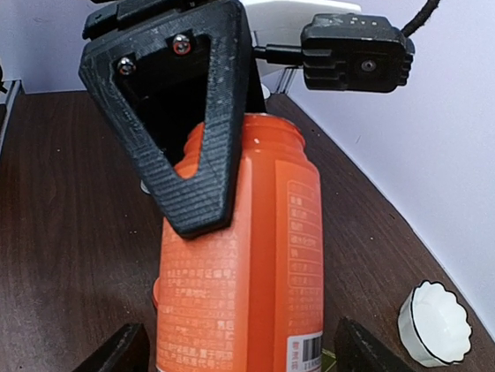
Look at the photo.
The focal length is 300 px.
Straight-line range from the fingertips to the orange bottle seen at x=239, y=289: 4 cm.
